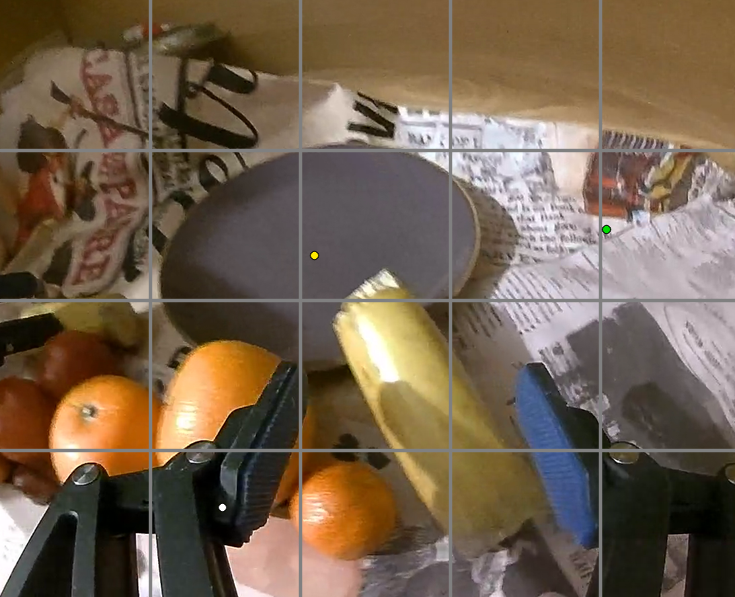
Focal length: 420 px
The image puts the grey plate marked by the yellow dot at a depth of 24.9 cm.
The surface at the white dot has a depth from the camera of 6.8 cm.
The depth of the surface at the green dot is 24.9 cm.
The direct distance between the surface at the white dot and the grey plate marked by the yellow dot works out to 19.3 cm.
